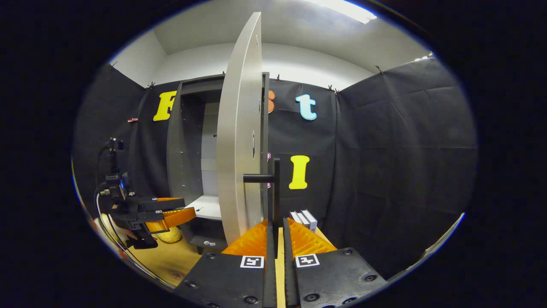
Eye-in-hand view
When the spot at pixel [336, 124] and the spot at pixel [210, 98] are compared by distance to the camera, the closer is the spot at pixel [210, 98].
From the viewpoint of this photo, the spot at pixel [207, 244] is 44.4 centimeters away.
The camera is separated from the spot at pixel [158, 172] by 83.8 centimeters.
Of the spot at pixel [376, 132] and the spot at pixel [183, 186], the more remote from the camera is the spot at pixel [376, 132].
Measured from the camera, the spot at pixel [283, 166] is 106.9 centimeters away.
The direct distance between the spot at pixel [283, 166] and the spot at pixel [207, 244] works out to 81.3 centimeters.
